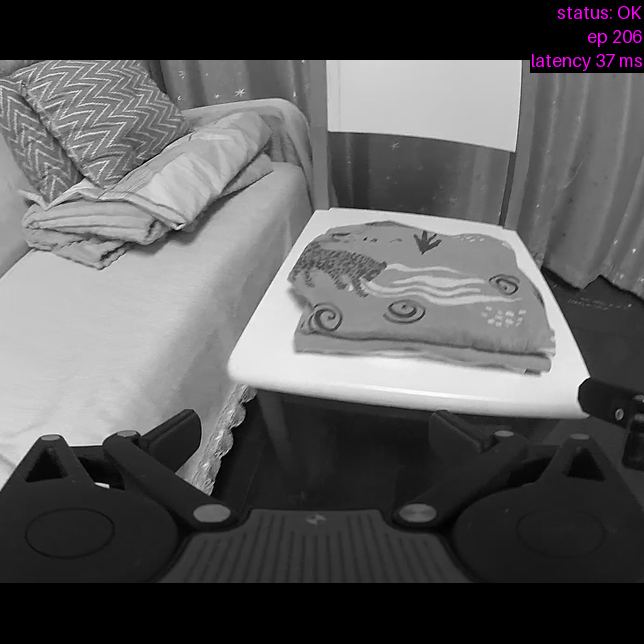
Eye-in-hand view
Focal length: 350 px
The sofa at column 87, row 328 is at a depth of 16.6 in.
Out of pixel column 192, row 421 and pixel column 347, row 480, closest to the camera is pixel column 192, row 421.
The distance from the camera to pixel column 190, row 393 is 18.7 in.
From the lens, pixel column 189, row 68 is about 33.6 in away.
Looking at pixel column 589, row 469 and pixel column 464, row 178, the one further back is pixel column 464, row 178.
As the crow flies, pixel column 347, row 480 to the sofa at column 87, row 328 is 22.4 in.
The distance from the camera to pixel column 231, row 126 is 28.5 in.
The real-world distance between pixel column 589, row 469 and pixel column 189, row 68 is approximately 49.7 in.
